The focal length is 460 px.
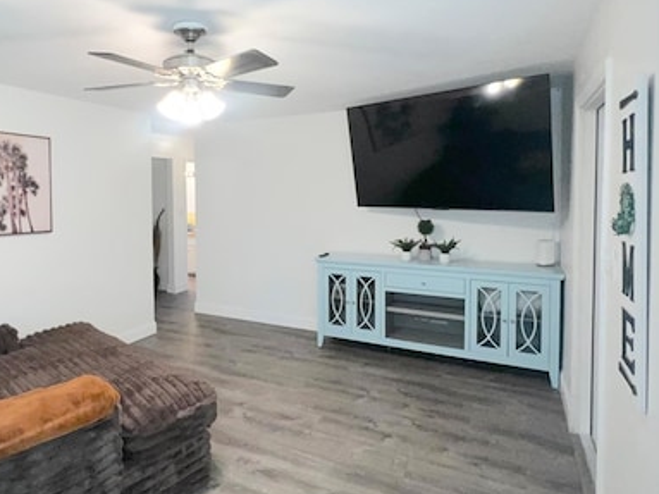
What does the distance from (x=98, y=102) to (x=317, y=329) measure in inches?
118

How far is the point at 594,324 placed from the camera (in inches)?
110

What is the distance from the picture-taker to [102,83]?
10.2 ft

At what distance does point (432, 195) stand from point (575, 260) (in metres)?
1.21

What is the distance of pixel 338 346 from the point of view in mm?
4595

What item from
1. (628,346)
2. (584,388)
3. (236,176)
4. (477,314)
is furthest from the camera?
(236,176)

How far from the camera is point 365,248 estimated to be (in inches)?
188

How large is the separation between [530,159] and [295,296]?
2706 mm

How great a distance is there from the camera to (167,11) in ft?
6.18

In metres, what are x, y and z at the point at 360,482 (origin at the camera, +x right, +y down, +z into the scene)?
(0.13, 1.21, 2.54)

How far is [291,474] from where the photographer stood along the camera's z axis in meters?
2.57

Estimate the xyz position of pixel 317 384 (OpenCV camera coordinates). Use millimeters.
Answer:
(-129, 1059, 3725)

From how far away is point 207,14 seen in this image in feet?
6.41

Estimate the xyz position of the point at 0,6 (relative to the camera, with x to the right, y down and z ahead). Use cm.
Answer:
(-143, -105, 176)

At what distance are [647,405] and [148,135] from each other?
430 centimetres

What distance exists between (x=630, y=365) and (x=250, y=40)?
2.13 m

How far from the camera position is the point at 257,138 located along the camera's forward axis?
505cm

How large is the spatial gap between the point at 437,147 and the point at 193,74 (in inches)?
87.8

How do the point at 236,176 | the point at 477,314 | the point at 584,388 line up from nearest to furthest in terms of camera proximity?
the point at 584,388 < the point at 477,314 < the point at 236,176

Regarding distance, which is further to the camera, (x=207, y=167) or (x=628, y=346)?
(x=207, y=167)

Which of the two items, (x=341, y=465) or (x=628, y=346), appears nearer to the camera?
(x=628, y=346)

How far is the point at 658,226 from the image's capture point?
55.2 inches
